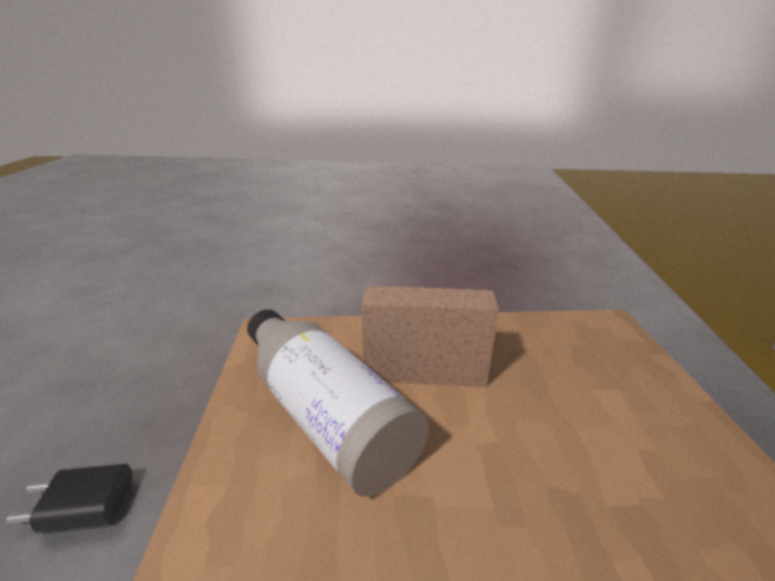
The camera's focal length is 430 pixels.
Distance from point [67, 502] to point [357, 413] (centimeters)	16.9 cm
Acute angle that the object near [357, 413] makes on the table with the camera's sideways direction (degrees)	51 deg
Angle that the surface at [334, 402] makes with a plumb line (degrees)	57 deg
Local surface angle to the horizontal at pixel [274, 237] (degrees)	0 deg
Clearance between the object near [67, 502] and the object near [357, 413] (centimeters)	9.4 cm
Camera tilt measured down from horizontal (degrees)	30 deg
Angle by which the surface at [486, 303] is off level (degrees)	1 deg
